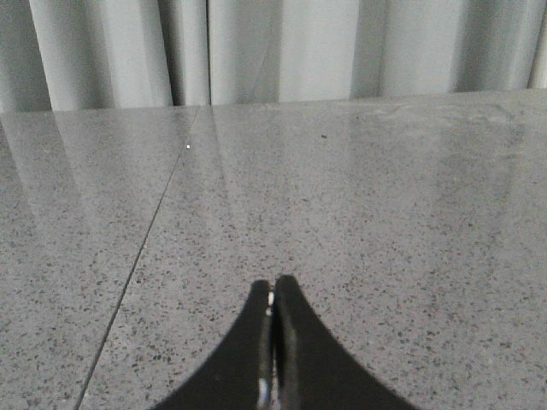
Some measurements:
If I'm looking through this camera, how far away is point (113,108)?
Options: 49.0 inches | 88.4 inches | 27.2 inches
27.2 inches
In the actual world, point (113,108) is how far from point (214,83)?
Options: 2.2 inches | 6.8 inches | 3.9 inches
6.8 inches
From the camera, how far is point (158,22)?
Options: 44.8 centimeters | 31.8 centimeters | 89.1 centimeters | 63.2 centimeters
63.2 centimeters
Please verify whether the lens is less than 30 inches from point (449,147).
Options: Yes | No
Yes
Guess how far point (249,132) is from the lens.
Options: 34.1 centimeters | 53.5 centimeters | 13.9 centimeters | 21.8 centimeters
53.5 centimeters
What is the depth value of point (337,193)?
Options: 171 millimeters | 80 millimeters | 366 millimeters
366 millimeters
